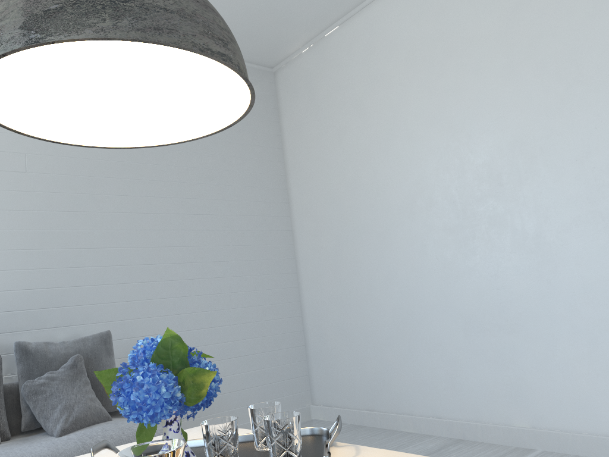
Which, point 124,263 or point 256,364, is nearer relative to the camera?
point 124,263

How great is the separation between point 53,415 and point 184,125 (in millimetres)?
2407

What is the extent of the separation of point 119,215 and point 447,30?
9.82ft

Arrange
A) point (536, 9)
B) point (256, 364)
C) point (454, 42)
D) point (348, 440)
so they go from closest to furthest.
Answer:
1. point (536, 9)
2. point (454, 42)
3. point (348, 440)
4. point (256, 364)

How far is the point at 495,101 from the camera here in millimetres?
3694

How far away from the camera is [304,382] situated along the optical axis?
5.27 m

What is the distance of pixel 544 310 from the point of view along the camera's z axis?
11.3ft

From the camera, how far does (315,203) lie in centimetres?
521

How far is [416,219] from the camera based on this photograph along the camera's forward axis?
167 inches

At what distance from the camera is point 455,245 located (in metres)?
3.95

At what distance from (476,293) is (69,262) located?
3085mm

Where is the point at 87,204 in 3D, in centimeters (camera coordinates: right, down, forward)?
(-174, -27, 424)

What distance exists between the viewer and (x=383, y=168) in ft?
14.8

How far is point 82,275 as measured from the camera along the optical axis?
13.5ft

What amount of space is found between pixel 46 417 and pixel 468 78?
11.8ft

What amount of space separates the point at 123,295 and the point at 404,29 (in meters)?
3.16

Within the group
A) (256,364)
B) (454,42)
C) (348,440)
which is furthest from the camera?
(256,364)

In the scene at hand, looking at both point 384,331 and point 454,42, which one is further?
point 384,331

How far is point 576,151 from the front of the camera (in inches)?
129

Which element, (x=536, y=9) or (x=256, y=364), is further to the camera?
(x=256, y=364)

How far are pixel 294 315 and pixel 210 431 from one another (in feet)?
13.3

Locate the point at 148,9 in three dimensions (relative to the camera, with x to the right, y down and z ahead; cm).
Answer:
(-28, -42, 96)

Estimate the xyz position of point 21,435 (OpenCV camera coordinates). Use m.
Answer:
(-1.76, 1.23, 3.29)
